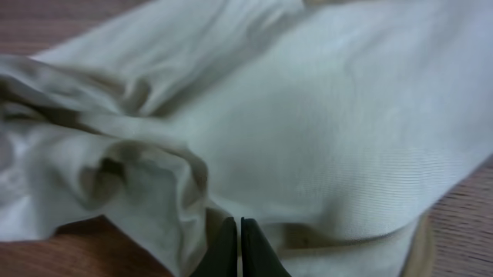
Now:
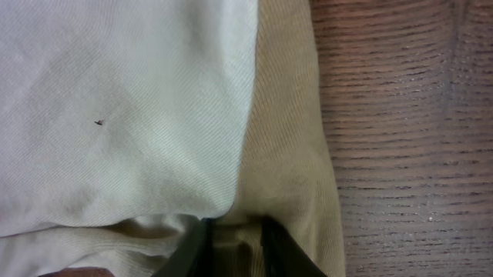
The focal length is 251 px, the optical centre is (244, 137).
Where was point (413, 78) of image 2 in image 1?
out of view
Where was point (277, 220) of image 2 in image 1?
on the gripper
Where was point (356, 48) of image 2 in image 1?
out of view
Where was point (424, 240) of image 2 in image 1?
out of view
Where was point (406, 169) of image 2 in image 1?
out of view
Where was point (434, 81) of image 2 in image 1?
out of view
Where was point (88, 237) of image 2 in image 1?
out of view
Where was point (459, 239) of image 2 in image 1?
out of view
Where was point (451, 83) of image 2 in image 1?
out of view
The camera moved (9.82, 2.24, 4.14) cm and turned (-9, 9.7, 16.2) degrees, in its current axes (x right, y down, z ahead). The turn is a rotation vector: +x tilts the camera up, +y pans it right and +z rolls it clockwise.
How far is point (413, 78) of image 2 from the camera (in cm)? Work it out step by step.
Match in image 1: out of view, so can't triangulate
Estimated depth ~ 8.0 cm
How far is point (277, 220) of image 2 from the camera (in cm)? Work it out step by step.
Match in image 1: it moves with the camera, so can't triangulate
Estimated depth ~ 9.2 cm
